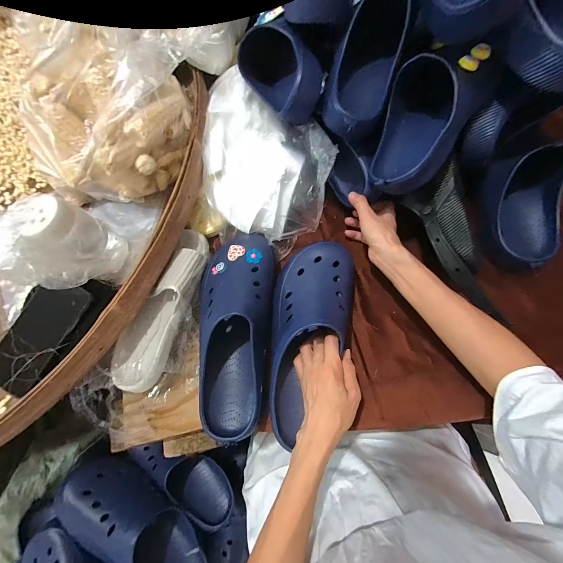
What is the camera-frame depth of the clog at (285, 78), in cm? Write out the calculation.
Opposite edges: (246, 33), (314, 109)
Real size across the line of sight ≈ 15.6 cm
Apparent size = √((314 − 246)² + (109 − 33)²) = 102 px
Focal length ≈ 270 px
Distance = focal length × real size / apparent size = 270 × 15.6 / 102 = 41.3 cm
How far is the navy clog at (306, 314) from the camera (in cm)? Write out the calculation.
Opposite edges: (303, 248), (291, 451)
Real size across the line of sight ≈ 29.0 cm
Apparent size = √((303 − 291)² + (451 − 248)²) = 203 px
Distance = focal length × real size / apparent size = 270 × 29.0 / 203 = 38.6 cm
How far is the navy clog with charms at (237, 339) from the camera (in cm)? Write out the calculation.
Opposite edges: (243, 234), (223, 445)
Real size across the line of sight ≈ 31.3 cm
Apparent size = √((243 − 223)² + (445 − 234)²) = 212 px
Distance = focal length × real size / apparent size = 270 × 31.3 / 212 = 39.9 cm
